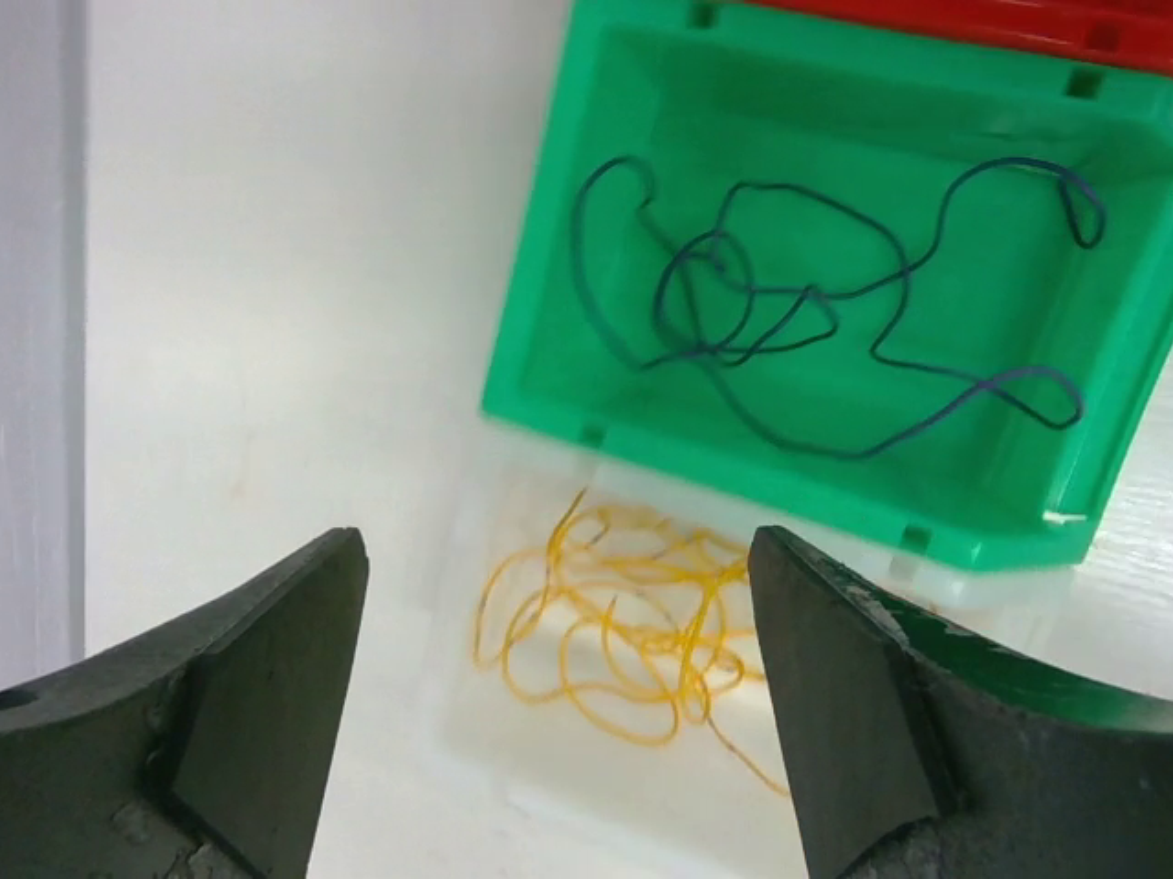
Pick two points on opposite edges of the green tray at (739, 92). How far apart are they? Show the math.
Physical size ≈ 17.9 cm
Edge pixels: (533, 198), (1168, 347)
Size in the image = √((1168 - 533)² + (347 - 198)²) = 652 px
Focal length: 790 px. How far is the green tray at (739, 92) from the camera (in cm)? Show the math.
Distance = focal length × physical size / size in the image = 790 × 17.9 / 652 = 21.7 cm
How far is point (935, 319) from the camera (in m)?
0.260
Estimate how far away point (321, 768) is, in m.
0.121
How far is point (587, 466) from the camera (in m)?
0.230
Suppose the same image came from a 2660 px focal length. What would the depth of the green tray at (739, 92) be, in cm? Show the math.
Distance = focal length × physical size / size in the image = 2660 × 17.9 / 652 = 73.0 cm
